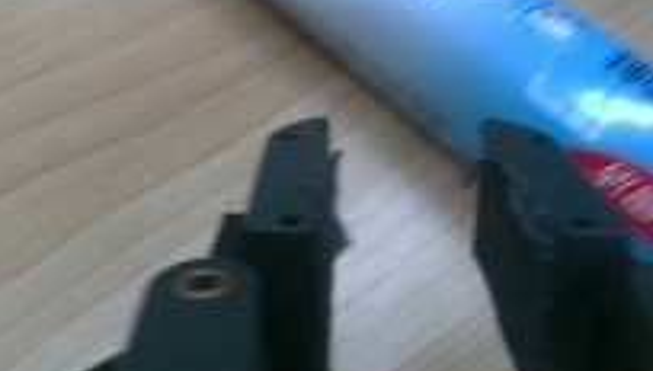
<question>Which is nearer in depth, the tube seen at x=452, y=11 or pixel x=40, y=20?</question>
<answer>tube seen at x=452, y=11</answer>
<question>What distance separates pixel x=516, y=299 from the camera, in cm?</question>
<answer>9.0</answer>
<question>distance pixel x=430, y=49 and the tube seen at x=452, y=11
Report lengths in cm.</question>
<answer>0.9</answer>
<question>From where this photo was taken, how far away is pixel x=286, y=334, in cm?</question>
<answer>8.3</answer>
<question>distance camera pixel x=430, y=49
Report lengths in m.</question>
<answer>0.140</answer>
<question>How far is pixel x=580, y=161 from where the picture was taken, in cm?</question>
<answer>12.4</answer>
